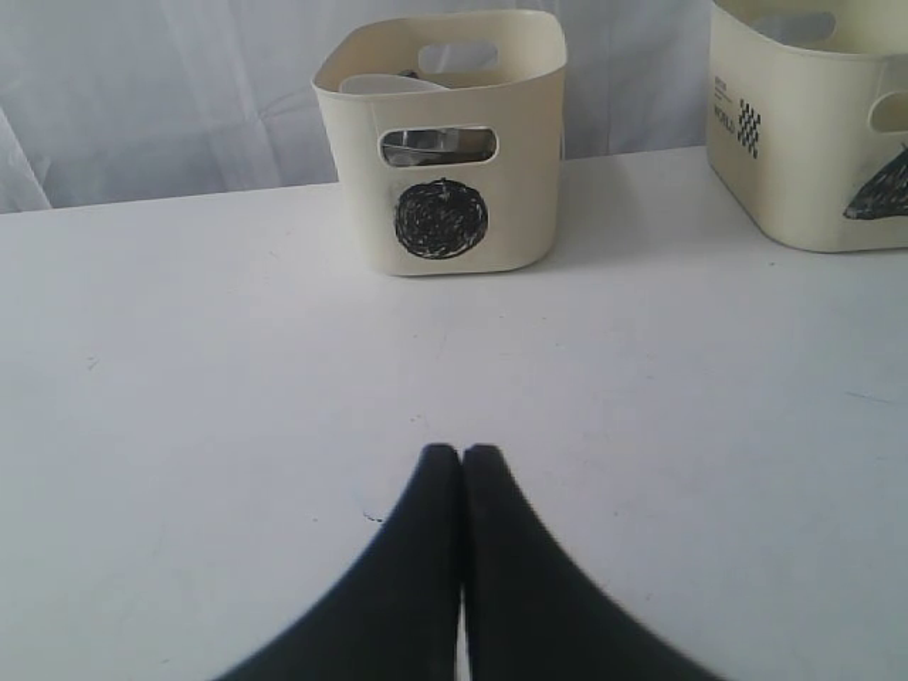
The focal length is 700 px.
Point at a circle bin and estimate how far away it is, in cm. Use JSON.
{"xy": [456, 213], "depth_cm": 49.1}
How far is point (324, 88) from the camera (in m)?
0.489
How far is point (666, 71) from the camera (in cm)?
73.3
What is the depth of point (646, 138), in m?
0.769
